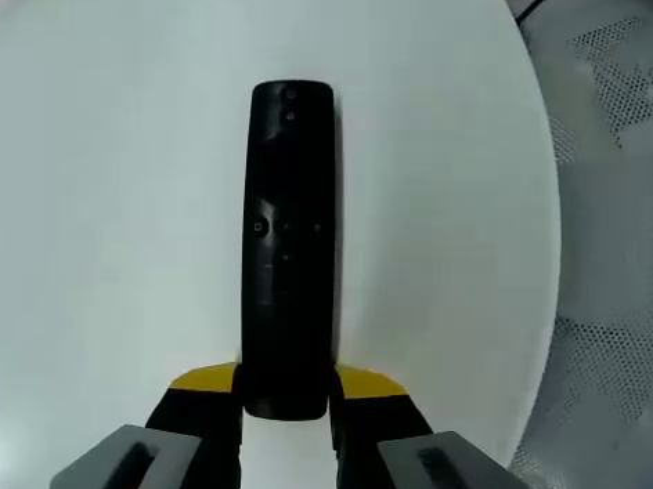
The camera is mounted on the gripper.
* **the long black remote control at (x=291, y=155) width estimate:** 3.6 cm.
